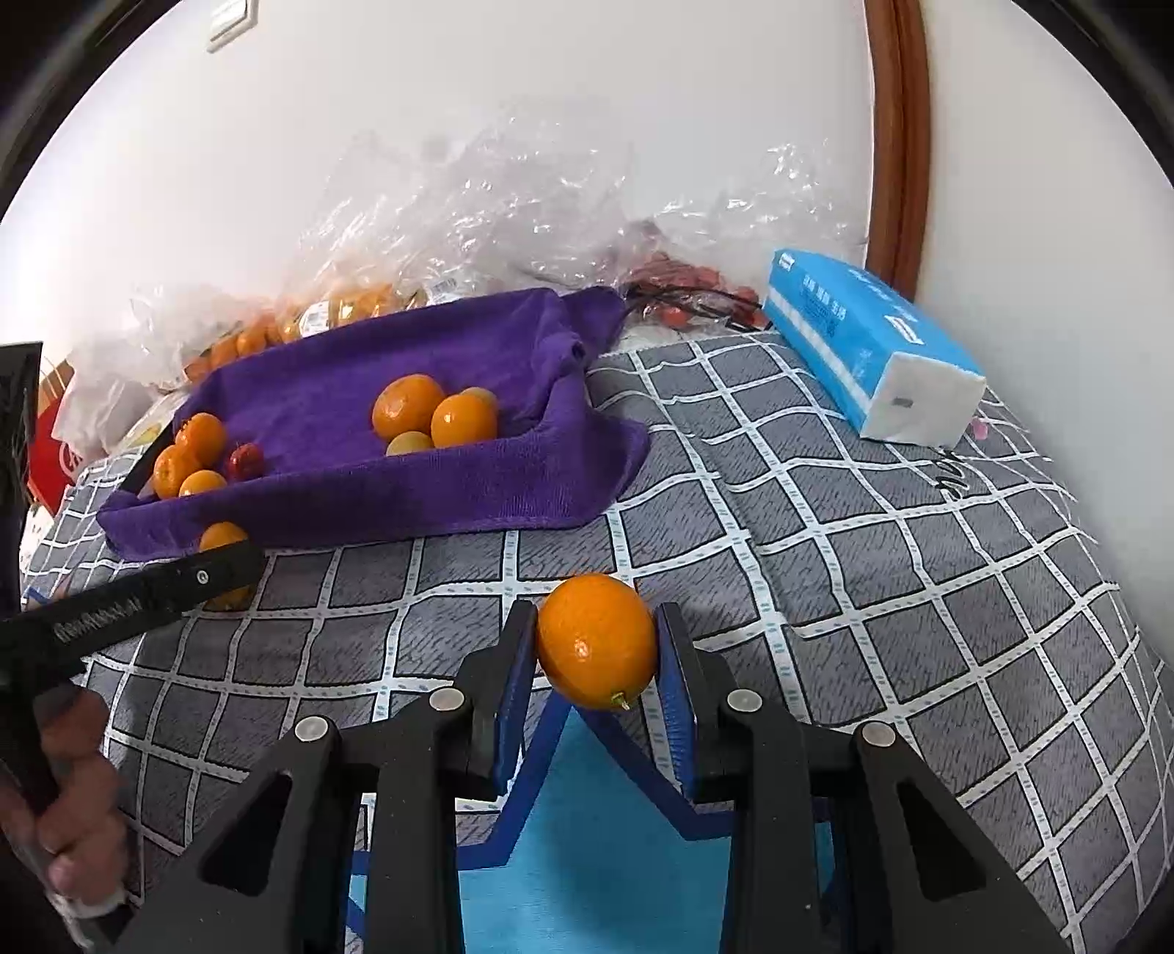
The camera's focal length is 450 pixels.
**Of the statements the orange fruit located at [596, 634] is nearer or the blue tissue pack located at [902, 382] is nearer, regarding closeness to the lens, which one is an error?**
The blue tissue pack is nearer.

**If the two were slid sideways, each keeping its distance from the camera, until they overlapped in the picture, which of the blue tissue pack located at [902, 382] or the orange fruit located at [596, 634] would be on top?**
The orange fruit.

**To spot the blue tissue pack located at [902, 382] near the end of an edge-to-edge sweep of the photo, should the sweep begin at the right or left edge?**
Left.

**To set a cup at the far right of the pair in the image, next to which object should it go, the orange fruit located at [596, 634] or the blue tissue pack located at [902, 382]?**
The blue tissue pack.

